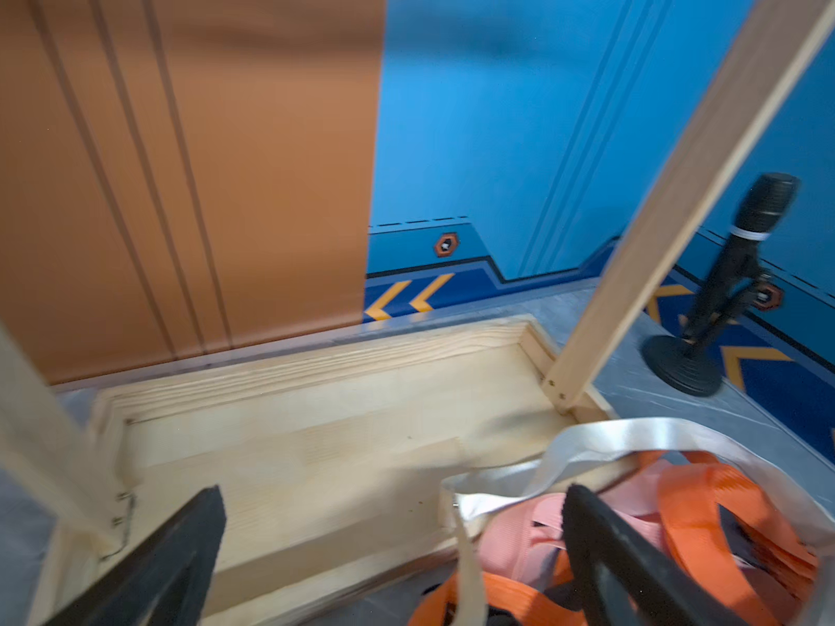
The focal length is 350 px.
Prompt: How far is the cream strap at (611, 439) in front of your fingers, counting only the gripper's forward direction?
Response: 21 centimetres

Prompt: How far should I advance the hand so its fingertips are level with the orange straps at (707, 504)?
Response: 13 centimetres

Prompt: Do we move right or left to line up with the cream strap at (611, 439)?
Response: Right

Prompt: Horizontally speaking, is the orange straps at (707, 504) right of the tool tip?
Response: Yes

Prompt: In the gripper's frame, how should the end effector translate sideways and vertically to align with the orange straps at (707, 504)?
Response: Right: 26 centimetres; down: 18 centimetres

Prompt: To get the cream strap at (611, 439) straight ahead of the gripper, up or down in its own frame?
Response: Down

